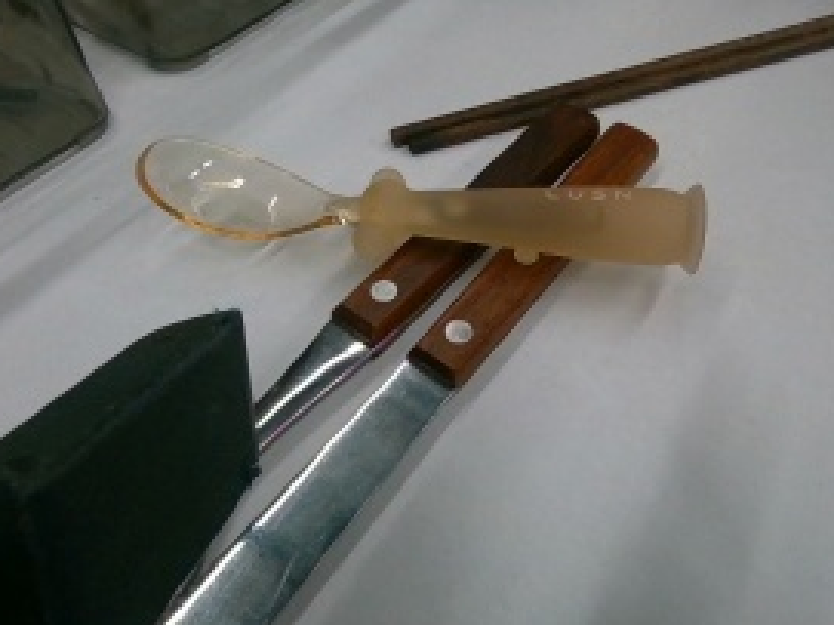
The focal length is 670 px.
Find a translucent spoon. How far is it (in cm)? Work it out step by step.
Position in the image: (244, 201)
Opposite edges: (144, 185), (702, 237)
Size in pixels = √((702 − 144)² + (237 − 185)²) = 560 px
Actual size ≈ 12.5 cm
Distance from the camera = focal length × actual size / size in pixels = 670 × 12.5 / 560 = 15.0 cm
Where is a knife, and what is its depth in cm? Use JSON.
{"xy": [232, 604], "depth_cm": 11.3}
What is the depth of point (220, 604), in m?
0.113
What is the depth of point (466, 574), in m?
0.122
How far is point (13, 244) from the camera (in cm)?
16.0
